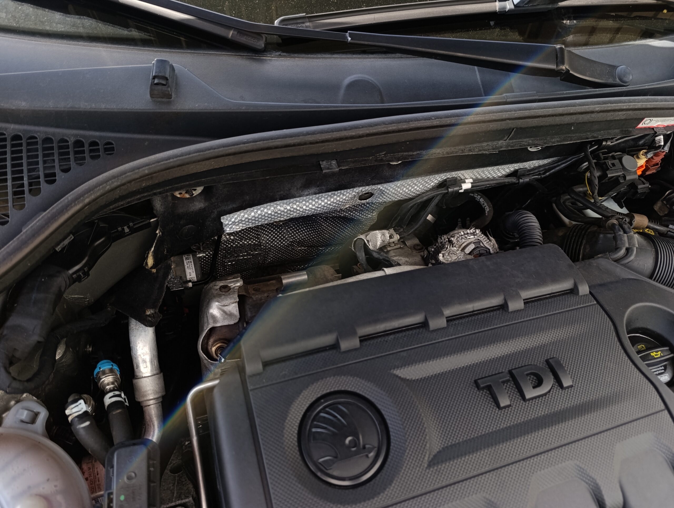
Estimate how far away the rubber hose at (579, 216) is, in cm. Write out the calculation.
Edge pixels: (552, 201), (601, 226)
Physical size: about 8.1 cm
Size in pixels = sqrt((601 - 552)^2 + (226 - 201)^2) = 55 px
Focal length: about 450 px
Depth = focal length * physical size / size in pixels = 450 * 8.1 / 55 = 66.3 cm
